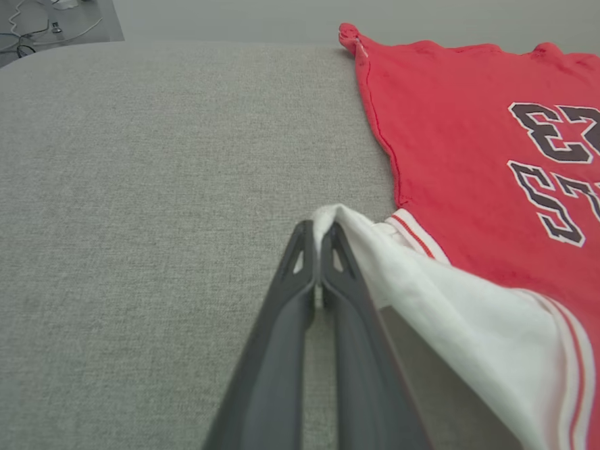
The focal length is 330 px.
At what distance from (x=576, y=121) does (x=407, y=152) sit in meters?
0.17

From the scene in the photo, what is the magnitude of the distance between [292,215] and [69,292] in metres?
0.12

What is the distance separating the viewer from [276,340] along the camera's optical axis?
66 millimetres

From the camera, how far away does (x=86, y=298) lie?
6.56 inches

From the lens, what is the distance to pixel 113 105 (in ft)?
0.88

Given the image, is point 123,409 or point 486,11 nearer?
point 123,409

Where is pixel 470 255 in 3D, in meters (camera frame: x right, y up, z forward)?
(0.094, -0.017, 0.179)

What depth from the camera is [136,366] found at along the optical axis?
0.15 metres

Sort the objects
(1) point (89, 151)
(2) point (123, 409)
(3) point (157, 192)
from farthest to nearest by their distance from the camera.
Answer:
1. (1) point (89, 151)
2. (3) point (157, 192)
3. (2) point (123, 409)

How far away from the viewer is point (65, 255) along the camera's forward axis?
0.18 metres

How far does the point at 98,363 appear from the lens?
151mm

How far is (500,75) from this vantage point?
1.081 ft

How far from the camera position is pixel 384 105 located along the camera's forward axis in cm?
27.3

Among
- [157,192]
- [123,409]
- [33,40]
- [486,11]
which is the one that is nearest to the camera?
[123,409]

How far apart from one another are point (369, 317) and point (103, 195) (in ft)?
0.65

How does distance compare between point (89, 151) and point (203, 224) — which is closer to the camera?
point (203, 224)

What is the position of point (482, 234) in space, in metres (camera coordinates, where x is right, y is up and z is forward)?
(0.107, -0.005, 0.190)

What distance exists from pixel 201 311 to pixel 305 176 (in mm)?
105

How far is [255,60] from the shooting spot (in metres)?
0.33

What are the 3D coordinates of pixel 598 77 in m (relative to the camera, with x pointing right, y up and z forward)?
(0.342, 0.168, 0.348)

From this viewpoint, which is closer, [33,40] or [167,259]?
[167,259]

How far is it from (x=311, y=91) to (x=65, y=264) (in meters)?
0.22

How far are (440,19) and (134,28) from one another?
571mm
